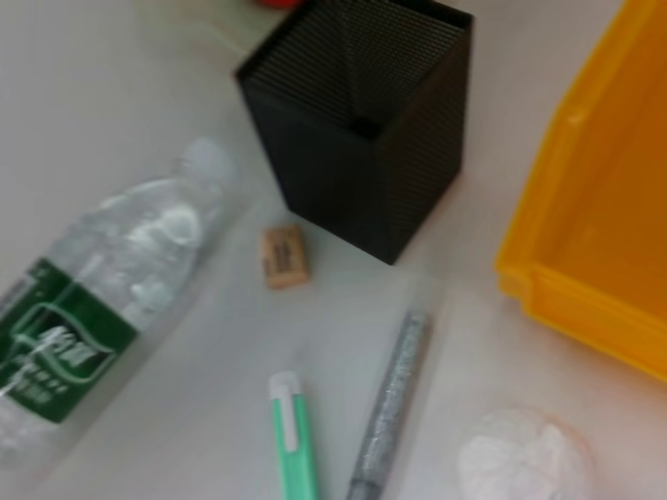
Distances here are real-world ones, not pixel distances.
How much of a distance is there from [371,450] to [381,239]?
0.323 feet

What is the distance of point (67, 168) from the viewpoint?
391mm

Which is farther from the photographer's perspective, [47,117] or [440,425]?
[47,117]

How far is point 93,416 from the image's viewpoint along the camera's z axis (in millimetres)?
313

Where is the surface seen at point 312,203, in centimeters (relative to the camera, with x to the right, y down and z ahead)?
(-1.5, -2.5, 32.1)

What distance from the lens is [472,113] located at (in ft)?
1.21

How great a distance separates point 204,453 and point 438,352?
120 mm

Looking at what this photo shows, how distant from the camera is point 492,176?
346 mm

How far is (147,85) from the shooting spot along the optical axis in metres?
0.41

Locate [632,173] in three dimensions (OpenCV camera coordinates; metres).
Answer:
(0.152, -0.041, 0.333)

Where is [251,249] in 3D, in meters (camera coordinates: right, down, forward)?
(-0.049, -0.001, 0.346)

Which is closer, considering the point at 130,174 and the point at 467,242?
the point at 467,242

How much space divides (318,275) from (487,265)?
8.7cm

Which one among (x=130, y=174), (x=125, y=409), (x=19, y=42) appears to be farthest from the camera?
(x=19, y=42)

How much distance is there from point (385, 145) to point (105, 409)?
0.19 meters

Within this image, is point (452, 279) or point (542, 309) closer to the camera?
point (542, 309)

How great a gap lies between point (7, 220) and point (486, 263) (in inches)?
10.97

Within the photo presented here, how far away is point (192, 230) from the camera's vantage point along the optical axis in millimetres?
328

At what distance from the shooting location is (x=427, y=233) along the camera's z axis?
335mm

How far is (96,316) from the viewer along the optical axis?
28.6 centimetres

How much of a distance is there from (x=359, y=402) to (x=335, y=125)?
132 mm

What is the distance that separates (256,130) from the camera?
0.29 metres

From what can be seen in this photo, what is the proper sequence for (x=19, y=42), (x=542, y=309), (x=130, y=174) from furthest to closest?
(x=19, y=42), (x=130, y=174), (x=542, y=309)
